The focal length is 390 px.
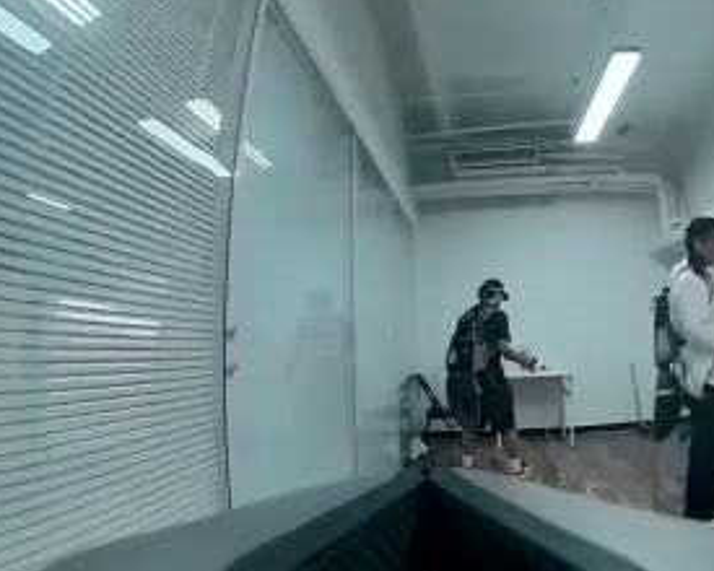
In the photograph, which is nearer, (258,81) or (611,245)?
(258,81)

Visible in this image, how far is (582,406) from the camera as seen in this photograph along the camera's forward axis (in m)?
3.87

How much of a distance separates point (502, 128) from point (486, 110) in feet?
0.85

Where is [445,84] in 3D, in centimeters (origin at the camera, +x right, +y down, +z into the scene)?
(80.4, -190.4, 335.6)

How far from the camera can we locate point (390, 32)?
9.518 feet

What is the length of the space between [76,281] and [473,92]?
373.1cm

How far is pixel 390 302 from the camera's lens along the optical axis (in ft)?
10.24

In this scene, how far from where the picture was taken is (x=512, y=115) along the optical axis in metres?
3.74

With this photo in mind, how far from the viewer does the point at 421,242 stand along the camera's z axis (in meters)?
4.65

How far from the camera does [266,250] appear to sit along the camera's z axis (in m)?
1.30

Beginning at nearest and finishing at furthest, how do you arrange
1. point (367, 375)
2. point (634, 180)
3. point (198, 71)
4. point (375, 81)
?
point (198, 71) → point (367, 375) → point (375, 81) → point (634, 180)

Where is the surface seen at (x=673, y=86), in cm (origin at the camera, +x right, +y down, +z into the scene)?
(309.2, -196.2, 285.4)

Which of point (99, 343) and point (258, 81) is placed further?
point (258, 81)

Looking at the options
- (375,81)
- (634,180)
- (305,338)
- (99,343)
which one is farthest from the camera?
(634,180)

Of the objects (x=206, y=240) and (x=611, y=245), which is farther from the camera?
(x=611, y=245)

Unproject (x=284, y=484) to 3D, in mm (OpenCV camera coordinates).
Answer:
(-253, 669, 1259)

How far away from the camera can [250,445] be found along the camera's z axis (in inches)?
43.13

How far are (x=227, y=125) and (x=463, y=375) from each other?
2.77 m

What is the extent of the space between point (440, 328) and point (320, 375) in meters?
3.00

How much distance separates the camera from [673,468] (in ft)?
7.85

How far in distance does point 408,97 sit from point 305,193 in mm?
2693

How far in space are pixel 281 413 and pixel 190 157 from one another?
85.3cm

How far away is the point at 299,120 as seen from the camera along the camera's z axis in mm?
1610
